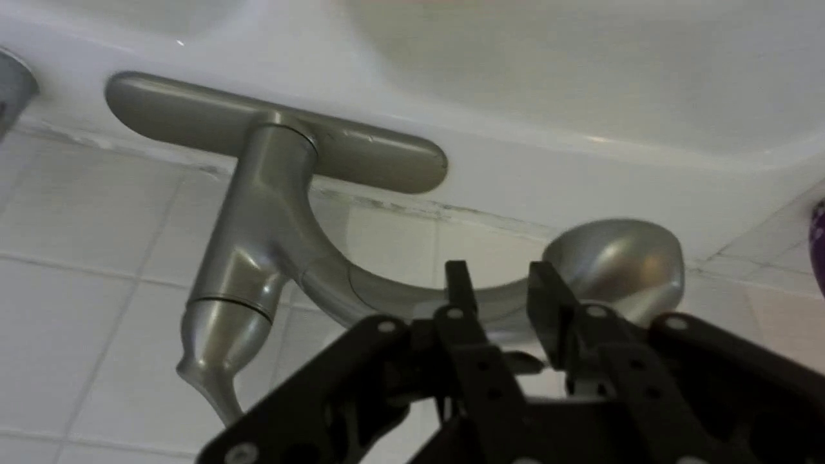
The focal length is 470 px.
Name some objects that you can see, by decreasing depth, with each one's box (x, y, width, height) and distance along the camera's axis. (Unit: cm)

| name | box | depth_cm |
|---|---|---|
| gray metal object | [106, 72, 341, 121] | 36.4 |
| white sink | [0, 0, 825, 259] | 36.2 |
| gray metal object | [0, 48, 39, 93] | 33.9 |
| brushed metal faucet | [106, 72, 578, 353] | 30.0 |
| gray metal object | [177, 300, 94, 125] | 27.2 |

